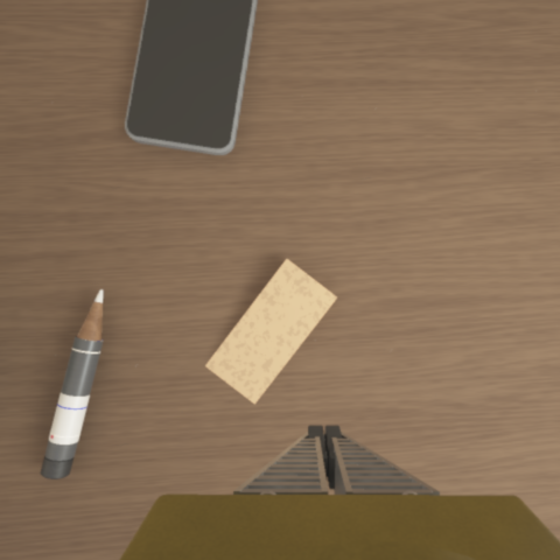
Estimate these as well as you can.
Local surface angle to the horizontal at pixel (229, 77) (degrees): 0°
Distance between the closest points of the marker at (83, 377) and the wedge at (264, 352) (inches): 2.5 inches
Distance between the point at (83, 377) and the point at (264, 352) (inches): 4.3 inches
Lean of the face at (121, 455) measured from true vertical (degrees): 90°
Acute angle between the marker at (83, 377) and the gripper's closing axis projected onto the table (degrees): 79°
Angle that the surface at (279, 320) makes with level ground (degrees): 9°
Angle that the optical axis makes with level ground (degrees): 86°
